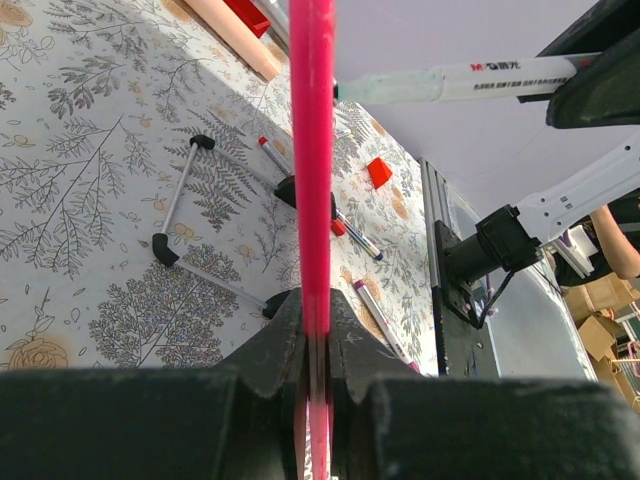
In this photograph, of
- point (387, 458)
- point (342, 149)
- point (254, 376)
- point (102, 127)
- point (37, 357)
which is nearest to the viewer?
point (387, 458)

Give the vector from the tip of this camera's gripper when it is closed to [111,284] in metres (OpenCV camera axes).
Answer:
(-0.130, 0.008, 0.121)

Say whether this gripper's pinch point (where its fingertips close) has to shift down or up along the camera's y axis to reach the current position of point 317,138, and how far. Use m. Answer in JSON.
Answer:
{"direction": "up", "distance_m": 0.035}

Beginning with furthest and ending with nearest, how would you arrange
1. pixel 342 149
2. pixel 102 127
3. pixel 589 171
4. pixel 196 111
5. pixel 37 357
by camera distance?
pixel 342 149
pixel 589 171
pixel 196 111
pixel 102 127
pixel 37 357

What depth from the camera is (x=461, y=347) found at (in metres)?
0.552

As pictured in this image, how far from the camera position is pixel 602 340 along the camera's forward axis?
2798 mm

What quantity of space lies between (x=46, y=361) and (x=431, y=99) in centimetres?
22.6

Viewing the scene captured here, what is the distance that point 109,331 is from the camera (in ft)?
0.832

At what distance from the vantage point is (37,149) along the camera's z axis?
0.936 feet

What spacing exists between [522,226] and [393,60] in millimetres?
400

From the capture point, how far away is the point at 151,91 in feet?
1.315

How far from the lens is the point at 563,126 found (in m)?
0.133

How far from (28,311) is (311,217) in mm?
223

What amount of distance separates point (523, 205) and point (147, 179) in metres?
0.468

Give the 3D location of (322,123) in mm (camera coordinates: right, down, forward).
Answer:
(0, -17, 63)

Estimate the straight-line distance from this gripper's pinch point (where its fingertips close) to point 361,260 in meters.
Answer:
0.355

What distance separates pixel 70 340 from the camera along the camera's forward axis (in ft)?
0.774

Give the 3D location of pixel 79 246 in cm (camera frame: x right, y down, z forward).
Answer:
(-15.1, 0.4, 26.9)

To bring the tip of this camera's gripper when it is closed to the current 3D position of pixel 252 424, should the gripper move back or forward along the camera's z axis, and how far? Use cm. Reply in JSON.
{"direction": "back", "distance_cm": 10.3}

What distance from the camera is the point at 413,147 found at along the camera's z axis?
0.893 m

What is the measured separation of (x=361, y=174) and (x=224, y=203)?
11.66 inches

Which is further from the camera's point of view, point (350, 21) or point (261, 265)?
point (350, 21)

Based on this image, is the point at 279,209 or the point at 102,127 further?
the point at 279,209

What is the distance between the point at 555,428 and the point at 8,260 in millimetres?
278

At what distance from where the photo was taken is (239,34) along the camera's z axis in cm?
54.5

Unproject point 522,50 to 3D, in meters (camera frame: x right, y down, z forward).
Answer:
(0.356, -0.334, 0.751)

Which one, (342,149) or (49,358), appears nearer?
(49,358)
